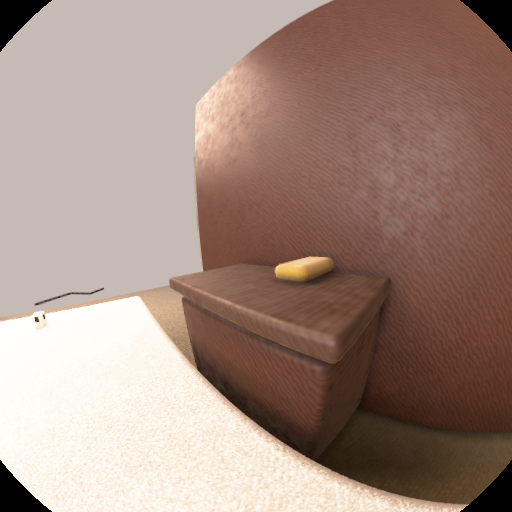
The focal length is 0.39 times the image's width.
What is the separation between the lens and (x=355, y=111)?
458 millimetres

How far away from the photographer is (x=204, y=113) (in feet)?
3.688

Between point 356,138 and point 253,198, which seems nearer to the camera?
point 356,138

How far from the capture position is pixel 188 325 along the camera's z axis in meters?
0.751

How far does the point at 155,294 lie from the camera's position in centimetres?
257.6

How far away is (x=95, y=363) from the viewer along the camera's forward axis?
46.4cm

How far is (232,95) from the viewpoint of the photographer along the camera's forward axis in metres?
0.879

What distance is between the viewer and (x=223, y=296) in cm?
47.6

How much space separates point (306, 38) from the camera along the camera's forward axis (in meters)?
0.464

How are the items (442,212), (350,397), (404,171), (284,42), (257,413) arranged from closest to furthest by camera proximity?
(442,212) → (404,171) → (350,397) → (257,413) → (284,42)

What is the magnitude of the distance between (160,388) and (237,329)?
287mm

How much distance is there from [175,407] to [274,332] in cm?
32.8

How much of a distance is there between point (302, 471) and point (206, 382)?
35.8 centimetres

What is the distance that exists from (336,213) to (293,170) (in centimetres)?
24.1

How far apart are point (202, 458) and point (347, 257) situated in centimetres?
65.3

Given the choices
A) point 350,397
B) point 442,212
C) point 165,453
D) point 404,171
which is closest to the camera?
point 165,453

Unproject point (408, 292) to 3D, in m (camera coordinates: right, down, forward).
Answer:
(0.438, 0.105, 0.442)

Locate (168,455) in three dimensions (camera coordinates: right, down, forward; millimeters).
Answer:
(-167, 380, 209)

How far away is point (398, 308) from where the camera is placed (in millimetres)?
467

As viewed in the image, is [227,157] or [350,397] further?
[227,157]

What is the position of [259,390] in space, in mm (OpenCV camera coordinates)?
(9, 355, 437)

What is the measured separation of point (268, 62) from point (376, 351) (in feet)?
4.393

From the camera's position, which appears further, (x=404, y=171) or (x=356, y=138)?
(x=356, y=138)
